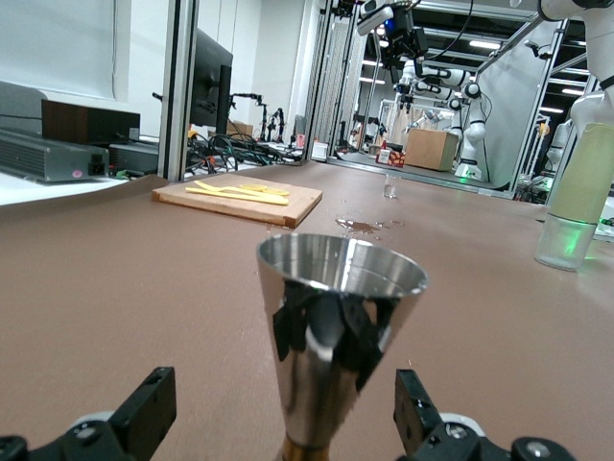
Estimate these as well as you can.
1. Is the shiny steel cone-shaped measuring cup at (x=331, y=335) to your left, gripper-wise? (yes/no)
No.
